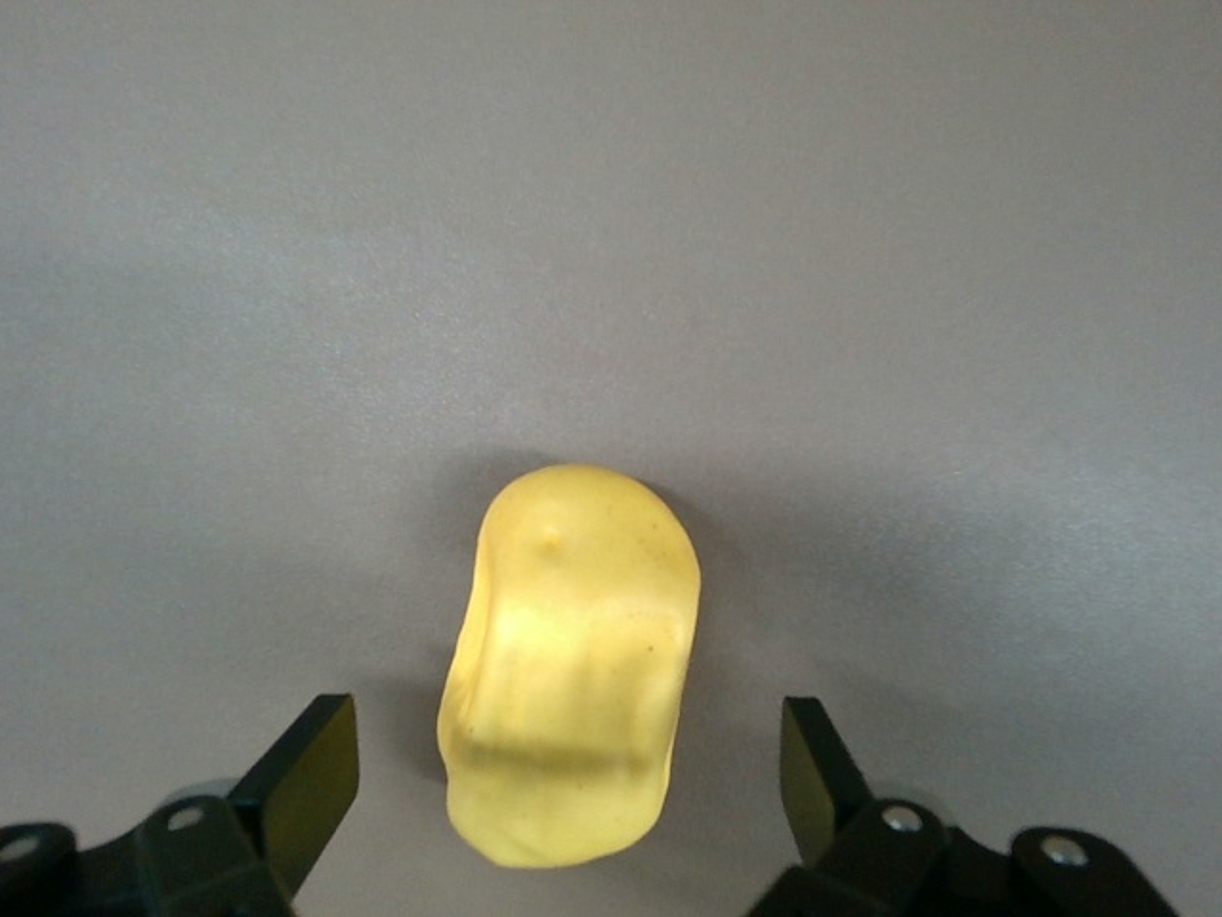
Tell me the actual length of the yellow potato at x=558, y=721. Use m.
approximately 0.078 m
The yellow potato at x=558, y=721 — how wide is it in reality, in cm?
approximately 4.6 cm
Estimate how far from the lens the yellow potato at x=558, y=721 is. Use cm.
approximately 14.4 cm
